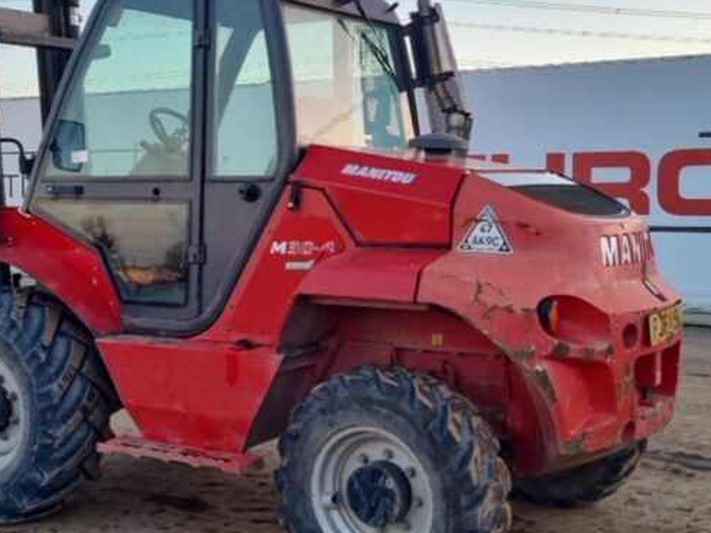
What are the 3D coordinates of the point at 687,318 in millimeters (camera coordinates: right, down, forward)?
(3614, 567, 12592)

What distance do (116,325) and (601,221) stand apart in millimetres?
2141

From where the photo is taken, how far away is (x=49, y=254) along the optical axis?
17.0 ft

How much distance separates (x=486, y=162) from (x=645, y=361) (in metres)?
1.07

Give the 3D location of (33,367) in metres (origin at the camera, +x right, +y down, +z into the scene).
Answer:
(-1.43, 0.45, 4.90)

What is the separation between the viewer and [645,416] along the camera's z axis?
4.45m

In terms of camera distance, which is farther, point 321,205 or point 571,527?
point 571,527

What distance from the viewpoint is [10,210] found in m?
5.34

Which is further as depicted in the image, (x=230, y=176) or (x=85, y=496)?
(x=85, y=496)

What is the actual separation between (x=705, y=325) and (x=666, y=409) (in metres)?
8.15

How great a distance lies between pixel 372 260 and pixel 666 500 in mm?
2419

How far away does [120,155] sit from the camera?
197 inches

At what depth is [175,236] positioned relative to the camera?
190 inches

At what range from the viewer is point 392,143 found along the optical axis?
5.30 meters

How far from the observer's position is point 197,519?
17.4 ft

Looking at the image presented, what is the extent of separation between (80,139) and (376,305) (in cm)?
177

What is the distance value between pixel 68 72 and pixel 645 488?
3.60 m

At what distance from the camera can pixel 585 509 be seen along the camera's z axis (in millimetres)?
5578

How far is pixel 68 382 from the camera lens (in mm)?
4905

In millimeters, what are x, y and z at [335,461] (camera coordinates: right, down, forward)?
(-75, 744, 4296)
